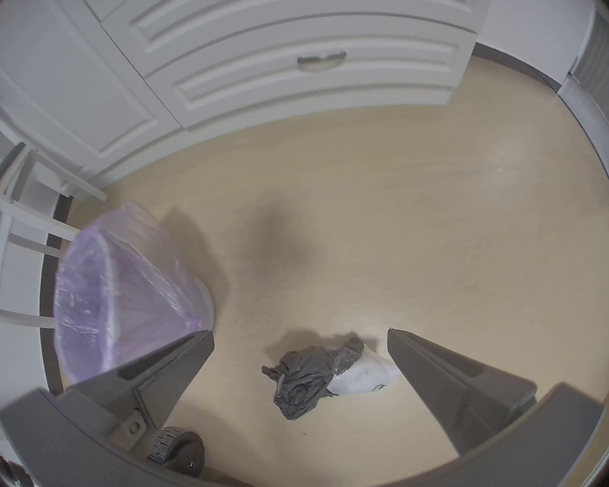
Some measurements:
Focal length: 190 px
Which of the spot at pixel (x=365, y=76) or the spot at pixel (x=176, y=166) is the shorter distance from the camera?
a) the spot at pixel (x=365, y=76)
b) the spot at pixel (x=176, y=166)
a
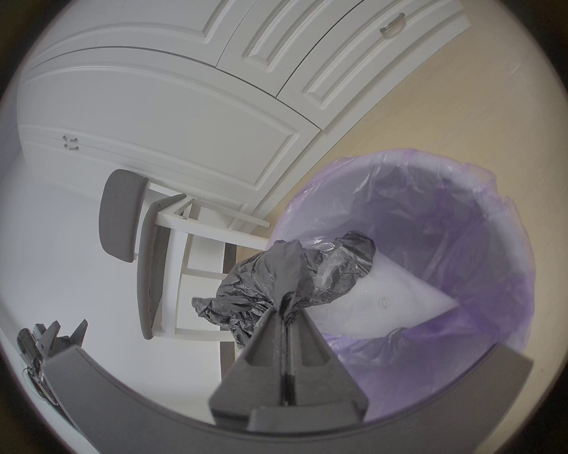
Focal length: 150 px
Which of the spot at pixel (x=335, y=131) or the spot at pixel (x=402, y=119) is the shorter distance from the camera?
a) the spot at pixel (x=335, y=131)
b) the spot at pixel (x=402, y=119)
b
